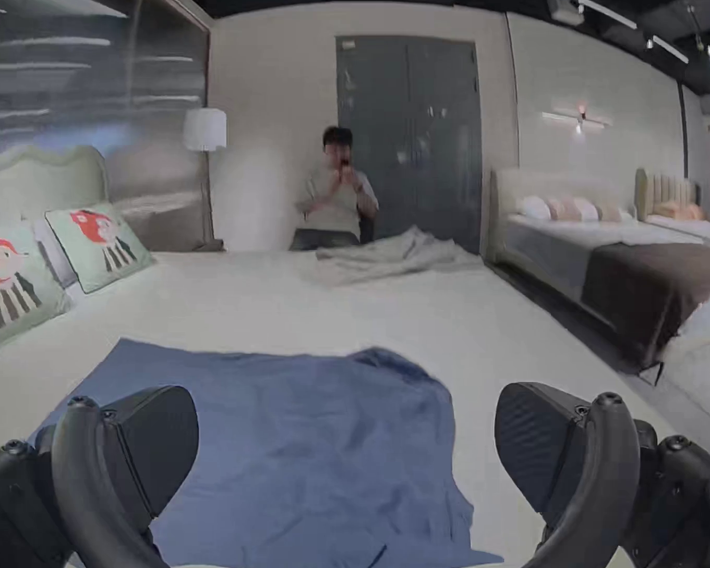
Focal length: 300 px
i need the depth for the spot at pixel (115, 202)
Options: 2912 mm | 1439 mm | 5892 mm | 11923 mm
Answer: 1439 mm
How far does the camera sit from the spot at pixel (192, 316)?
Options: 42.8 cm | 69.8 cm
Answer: 69.8 cm
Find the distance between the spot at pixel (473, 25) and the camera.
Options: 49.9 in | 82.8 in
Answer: 82.8 in
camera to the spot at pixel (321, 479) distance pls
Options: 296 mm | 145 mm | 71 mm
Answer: 296 mm
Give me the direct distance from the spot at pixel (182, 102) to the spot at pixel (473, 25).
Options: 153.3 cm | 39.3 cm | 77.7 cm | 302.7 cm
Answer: 302.7 cm
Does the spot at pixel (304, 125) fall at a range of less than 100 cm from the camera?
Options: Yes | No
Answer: No
